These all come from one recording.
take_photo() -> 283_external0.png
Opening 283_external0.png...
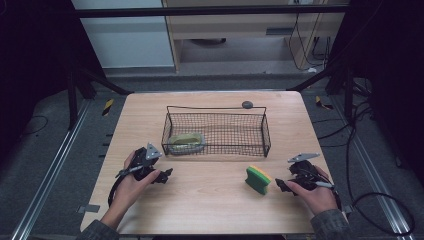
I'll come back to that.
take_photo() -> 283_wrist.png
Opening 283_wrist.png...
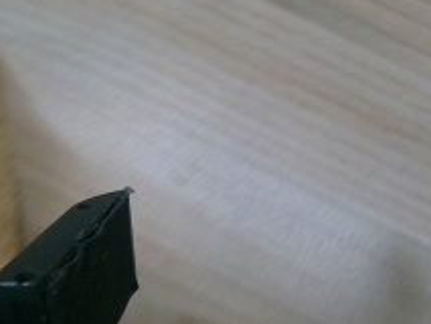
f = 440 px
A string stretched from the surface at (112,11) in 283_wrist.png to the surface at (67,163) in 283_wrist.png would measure 0.06 m.
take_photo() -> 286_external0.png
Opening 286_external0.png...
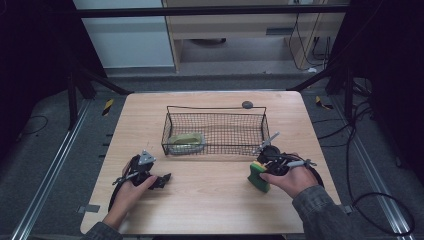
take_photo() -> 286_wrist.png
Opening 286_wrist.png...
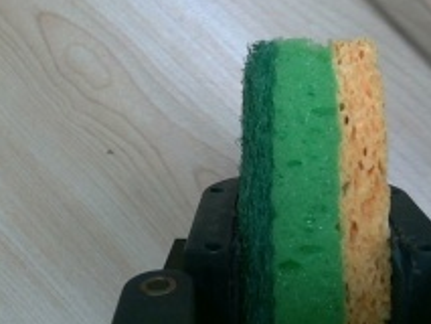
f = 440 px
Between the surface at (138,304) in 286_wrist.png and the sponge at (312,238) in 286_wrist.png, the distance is 0.03 m.
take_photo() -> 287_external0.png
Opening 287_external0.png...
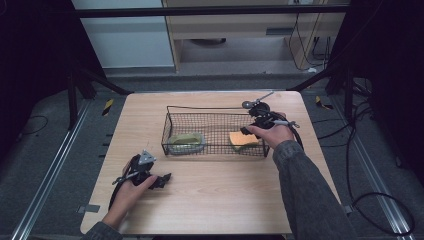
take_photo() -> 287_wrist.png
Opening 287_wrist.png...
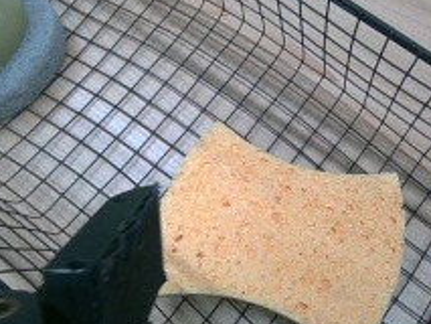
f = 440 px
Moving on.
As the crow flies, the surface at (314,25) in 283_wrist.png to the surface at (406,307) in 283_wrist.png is 0.09 m.
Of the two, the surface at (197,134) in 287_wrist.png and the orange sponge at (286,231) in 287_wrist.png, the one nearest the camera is the orange sponge at (286,231) in 287_wrist.png.
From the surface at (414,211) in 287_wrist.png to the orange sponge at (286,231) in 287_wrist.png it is 0.07 m.
